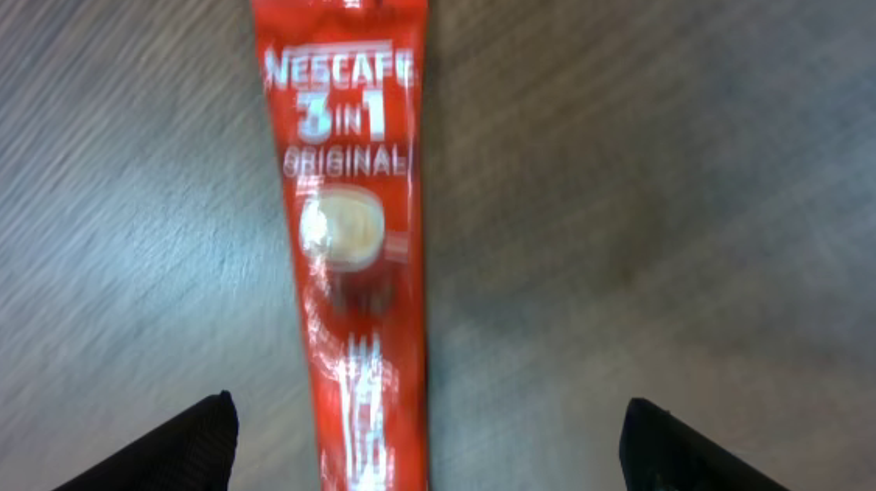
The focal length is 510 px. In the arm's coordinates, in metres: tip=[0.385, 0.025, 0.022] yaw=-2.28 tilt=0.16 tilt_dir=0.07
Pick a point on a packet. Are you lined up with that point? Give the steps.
Packet: pixel (336, 5)
Going straight down, the gripper lands at: (442, 335)
Offset right in the image ≈ -0.020 m
Offset up in the image ≈ 0.074 m
Image right, in the arm's axes = (cos(yaw), sin(yaw)) = (cos(-2.28), sin(-2.28)) = (-0.651, -0.759)
Image up, in the arm's axes = (-sin(yaw), cos(yaw)) = (0.759, -0.651)
Move = offset right × image right + offset up × image up = -0.020 × (-0.651, -0.759) + 0.074 × (0.759, -0.651) = (0.069, -0.033) m
New position = tip + move = (0.385, 0.025) + (0.069, -0.033) = (0.454, -0.008) m
Distance to move = √(0.069² + (-0.033)²) = 0.076 m
Lined up (within 0.02 m)? 0.076 ≥ 0.02, so no
